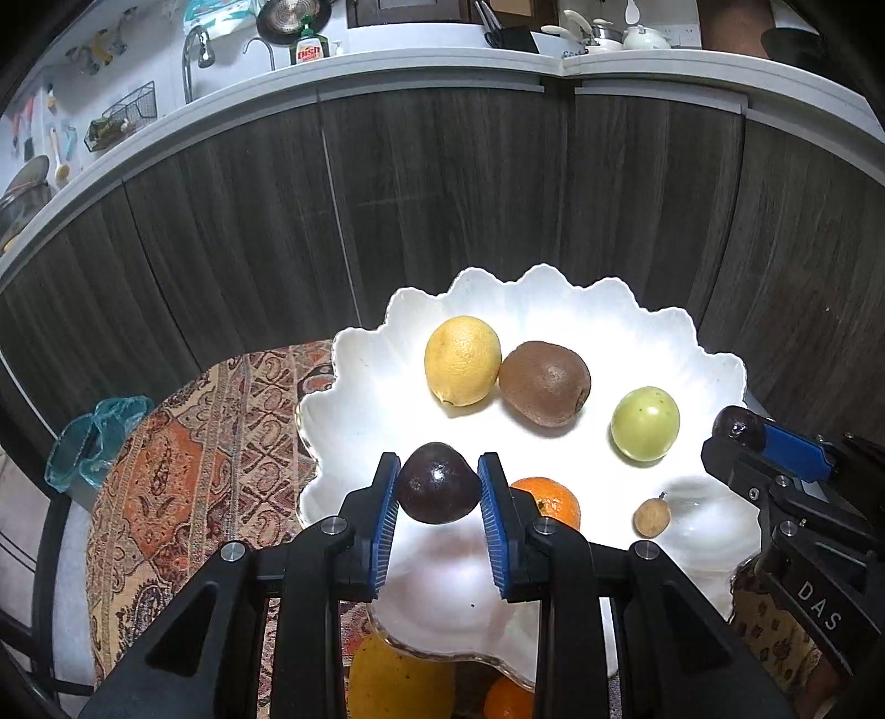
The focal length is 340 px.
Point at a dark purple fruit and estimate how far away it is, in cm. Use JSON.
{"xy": [438, 482], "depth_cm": 10.1}
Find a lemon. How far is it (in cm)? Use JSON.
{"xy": [462, 360], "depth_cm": 21.5}
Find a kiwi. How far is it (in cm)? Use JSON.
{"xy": [545, 384], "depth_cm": 19.8}
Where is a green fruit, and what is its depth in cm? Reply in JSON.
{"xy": [646, 423], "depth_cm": 17.6}
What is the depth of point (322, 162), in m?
0.46
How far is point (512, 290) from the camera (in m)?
0.27
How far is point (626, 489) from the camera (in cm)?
18.4
